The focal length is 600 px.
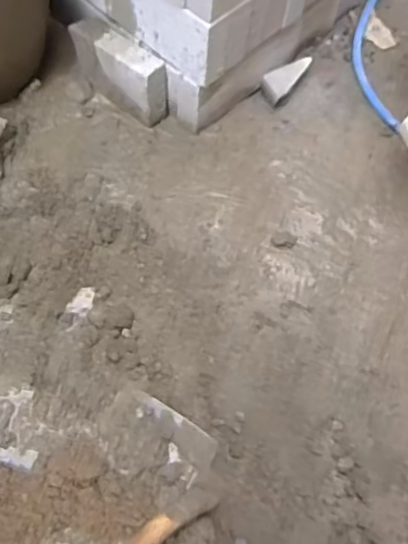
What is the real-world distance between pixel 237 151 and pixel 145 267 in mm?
441

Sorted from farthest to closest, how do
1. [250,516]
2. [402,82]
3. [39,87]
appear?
[402,82] > [39,87] > [250,516]

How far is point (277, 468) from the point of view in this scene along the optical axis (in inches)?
53.95

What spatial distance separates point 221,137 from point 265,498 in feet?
3.08

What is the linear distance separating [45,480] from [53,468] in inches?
0.95

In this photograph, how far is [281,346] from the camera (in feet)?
4.88

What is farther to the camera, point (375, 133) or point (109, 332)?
point (375, 133)

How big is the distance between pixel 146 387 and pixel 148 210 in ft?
1.57

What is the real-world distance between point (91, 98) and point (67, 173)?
0.27 metres

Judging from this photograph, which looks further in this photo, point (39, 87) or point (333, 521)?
point (39, 87)

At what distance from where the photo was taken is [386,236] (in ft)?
5.42

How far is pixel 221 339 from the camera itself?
58.14 inches

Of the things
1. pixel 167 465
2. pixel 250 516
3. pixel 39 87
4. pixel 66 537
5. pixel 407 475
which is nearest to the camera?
pixel 66 537

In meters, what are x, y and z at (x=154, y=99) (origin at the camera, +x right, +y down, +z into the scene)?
(-0.137, -0.477, 1.606)

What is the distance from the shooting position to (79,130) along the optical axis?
1.70 metres

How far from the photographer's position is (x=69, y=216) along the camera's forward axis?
1.57m

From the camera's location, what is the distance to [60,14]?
1.67m

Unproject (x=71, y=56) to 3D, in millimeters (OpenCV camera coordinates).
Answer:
(-405, -658, 1738)

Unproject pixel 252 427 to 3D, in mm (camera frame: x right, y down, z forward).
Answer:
(104, 346, 1398)

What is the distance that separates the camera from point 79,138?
1.68 meters

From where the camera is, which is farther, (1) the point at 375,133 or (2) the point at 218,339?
(1) the point at 375,133

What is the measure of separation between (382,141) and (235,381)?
2.778 ft

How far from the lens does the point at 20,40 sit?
59.30 inches
